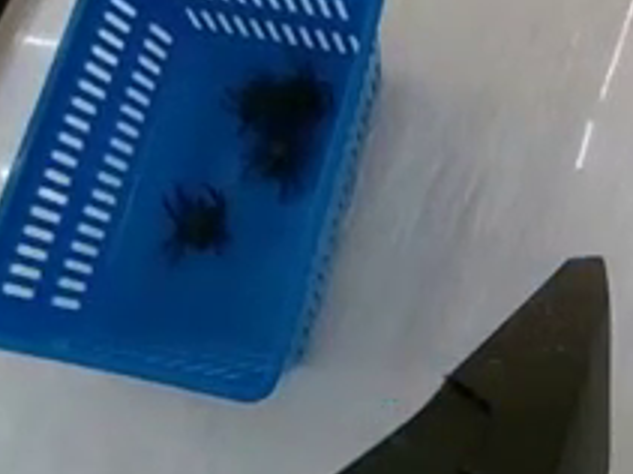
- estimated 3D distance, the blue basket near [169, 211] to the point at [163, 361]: 8.1 cm
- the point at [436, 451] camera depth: 6.6 cm
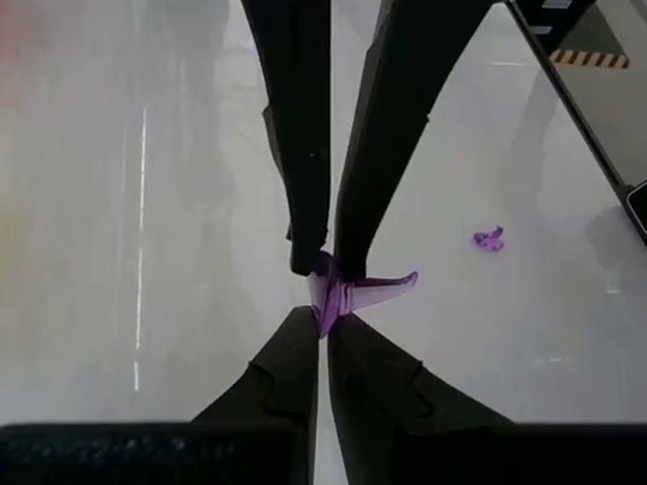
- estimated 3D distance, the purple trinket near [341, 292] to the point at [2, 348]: 26.6 cm
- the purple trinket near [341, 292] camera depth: 10.0 cm
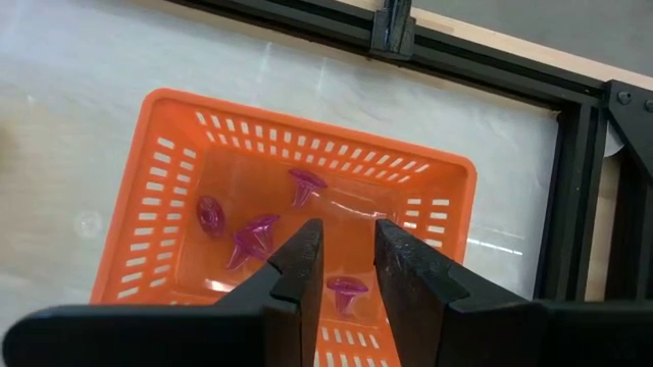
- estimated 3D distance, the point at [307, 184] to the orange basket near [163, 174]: 7.8 cm
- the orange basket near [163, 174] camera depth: 16.1 cm
